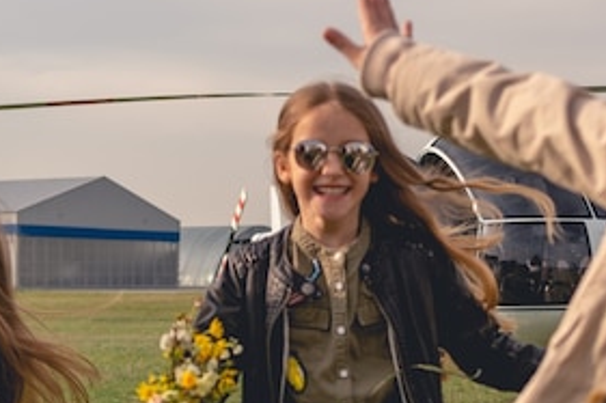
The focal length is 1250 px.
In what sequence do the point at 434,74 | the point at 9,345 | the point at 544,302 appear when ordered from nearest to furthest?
1. the point at 434,74
2. the point at 9,345
3. the point at 544,302

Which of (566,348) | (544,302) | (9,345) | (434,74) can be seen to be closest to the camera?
(566,348)

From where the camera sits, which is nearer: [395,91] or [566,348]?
[566,348]

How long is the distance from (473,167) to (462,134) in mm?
10365

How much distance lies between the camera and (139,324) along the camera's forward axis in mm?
25989

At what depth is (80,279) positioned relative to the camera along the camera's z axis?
57.5 m

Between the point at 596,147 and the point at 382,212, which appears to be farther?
the point at 382,212

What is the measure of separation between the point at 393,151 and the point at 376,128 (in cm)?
10

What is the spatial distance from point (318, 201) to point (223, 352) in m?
0.57

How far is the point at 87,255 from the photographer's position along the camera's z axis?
58.0 meters

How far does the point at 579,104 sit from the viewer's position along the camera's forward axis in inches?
98.0

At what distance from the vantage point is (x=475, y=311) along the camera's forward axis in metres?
4.01

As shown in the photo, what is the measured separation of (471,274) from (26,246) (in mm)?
51750

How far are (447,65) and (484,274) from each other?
1.59 metres

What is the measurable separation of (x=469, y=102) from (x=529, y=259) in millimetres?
10044

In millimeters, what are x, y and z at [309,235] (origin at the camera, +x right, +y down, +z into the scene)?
(22, 112, 4065)

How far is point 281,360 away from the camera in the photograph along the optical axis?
12.6ft

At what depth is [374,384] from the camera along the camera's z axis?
150 inches

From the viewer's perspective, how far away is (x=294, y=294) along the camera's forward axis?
3.91 m

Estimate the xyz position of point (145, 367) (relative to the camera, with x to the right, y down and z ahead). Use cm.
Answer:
(-194, 206, 1565)

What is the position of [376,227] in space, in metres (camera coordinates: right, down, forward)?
(0.25, 0.09, 4.18)

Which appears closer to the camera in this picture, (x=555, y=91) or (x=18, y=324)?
(x=555, y=91)

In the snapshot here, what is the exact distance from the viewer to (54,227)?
56748 millimetres
